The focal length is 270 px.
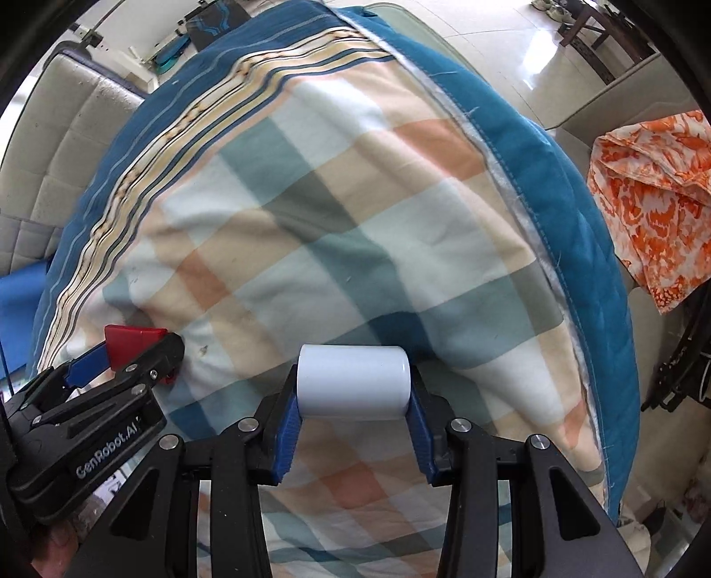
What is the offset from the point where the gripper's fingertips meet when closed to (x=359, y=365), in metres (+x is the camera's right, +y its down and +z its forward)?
(0.001, -0.013, -0.029)

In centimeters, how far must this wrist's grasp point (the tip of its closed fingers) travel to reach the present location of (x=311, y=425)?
3.6

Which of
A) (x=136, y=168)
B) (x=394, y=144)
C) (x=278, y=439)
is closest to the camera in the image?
(x=278, y=439)

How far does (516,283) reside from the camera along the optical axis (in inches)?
3.73

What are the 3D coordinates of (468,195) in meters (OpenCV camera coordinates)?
(0.044, -0.040, 0.092)

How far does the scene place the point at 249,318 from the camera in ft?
0.413

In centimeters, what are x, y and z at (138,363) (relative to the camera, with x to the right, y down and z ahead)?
(-10.3, 2.9, 9.9)

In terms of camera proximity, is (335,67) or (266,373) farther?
(266,373)

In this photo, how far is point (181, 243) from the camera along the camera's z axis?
0.396 ft

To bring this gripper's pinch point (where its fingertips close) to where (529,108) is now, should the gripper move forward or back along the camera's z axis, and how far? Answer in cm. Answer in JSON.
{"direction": "forward", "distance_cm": 57.6}

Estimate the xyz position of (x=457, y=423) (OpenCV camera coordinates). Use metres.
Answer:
(0.032, 0.038, 0.074)

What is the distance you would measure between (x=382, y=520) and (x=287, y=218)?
0.182 meters

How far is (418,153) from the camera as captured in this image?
0.299 feet

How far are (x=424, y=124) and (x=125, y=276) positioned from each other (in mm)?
192

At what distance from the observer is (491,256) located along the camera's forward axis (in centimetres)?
9.5

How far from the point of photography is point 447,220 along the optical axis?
95 millimetres

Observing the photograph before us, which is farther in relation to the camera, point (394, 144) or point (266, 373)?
point (266, 373)

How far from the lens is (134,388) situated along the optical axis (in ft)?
0.257

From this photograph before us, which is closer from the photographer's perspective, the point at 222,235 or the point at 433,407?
the point at 433,407

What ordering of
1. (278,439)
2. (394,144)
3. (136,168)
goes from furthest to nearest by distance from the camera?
(136,168), (394,144), (278,439)

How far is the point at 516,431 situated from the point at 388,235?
114mm

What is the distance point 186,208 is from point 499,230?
0.470 feet

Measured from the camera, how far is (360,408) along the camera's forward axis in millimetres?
98

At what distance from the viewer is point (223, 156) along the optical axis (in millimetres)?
104

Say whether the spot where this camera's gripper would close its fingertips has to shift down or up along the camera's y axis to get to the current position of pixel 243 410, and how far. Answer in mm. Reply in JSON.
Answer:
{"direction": "down", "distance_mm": 24}

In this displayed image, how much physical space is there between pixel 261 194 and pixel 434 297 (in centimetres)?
8.4
